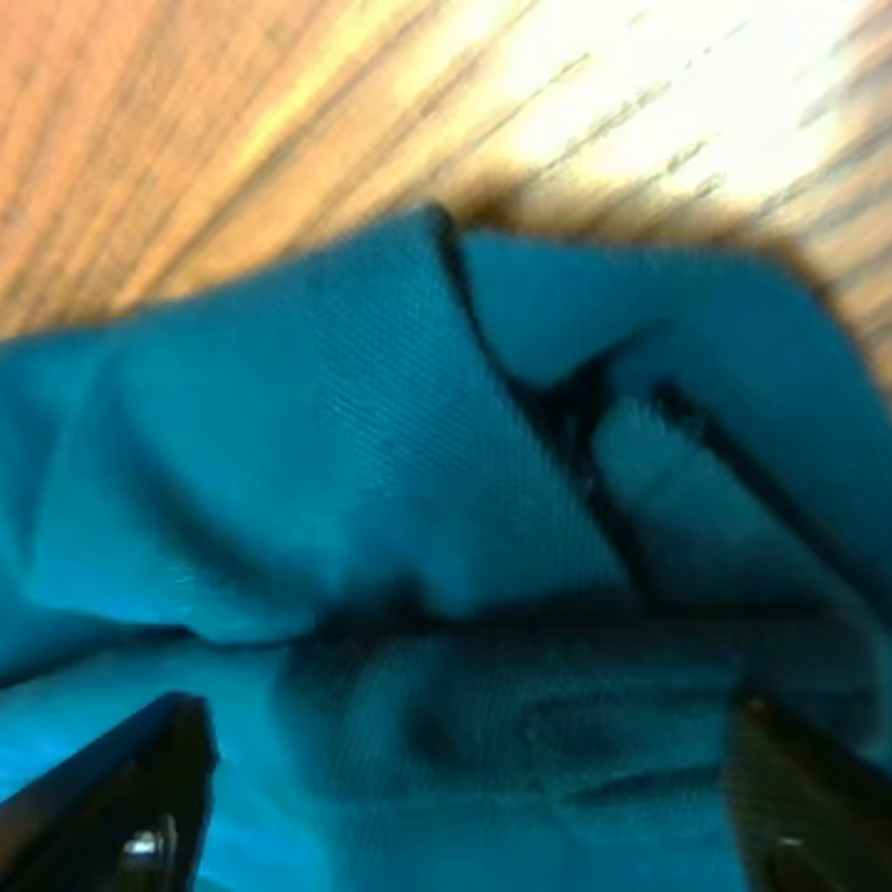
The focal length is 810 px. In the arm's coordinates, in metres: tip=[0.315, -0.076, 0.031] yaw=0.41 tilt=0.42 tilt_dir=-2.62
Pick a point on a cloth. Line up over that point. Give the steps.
Cloth: at (464, 496)
Where the gripper would land: (515, 650)
Offset right in the picture ≈ -0.010 m
Offset up in the picture ≈ 0.020 m
Picture right, in the arm's axes = (cos(yaw), sin(yaw)) = (cos(0.41), sin(0.41)) = (0.917, 0.399)
Picture up, in the arm's axes = (-sin(yaw), cos(yaw)) = (-0.399, 0.917)
Move = offset right × picture right + offset up × picture up = -0.010 × (0.917, 0.399) + 0.020 × (-0.399, 0.917) = (-0.017, 0.014) m
Goal = tip + move = (0.315, -0.076) + (-0.017, 0.014) = (0.298, -0.062) m
Distance to move = √((-0.017)² + 0.014²) = 0.022 m
Lined up already (within 0.02 m)? 0.022 ≥ 0.02, so no
